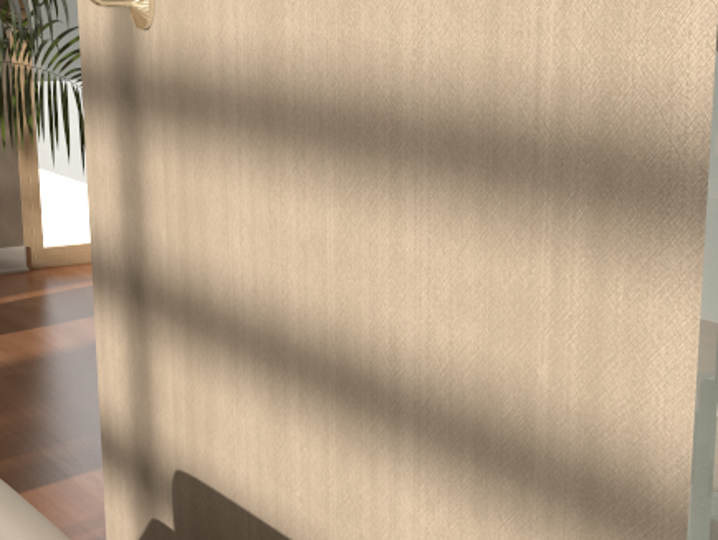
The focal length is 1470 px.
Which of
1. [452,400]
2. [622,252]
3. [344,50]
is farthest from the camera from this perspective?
[344,50]

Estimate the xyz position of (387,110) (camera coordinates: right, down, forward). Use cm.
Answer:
(4, -19, 179)

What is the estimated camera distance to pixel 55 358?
18.7 ft

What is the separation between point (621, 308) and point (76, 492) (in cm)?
301

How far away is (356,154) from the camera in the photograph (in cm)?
186

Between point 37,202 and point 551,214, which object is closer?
point 551,214

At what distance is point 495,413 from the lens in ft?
5.44

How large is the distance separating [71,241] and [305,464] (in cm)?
564

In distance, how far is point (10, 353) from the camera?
18.9ft

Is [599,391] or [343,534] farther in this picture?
[343,534]

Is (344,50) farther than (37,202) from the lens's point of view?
No

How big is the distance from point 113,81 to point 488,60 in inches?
42.5

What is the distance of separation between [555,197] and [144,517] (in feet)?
4.45

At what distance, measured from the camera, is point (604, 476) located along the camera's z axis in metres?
1.50

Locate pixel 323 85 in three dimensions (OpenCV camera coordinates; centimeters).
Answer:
(-5, -24, 191)

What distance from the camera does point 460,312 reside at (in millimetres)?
1696

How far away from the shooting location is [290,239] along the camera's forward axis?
6.68 feet

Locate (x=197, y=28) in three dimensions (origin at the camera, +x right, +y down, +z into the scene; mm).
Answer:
(-239, -356, 2217)

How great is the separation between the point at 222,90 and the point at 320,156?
0.96ft

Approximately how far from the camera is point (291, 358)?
2.07m

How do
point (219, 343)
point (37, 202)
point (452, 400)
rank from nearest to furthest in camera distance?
point (452, 400) → point (219, 343) → point (37, 202)

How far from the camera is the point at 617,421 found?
1473 millimetres

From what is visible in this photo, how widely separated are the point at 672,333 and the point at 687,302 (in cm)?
4
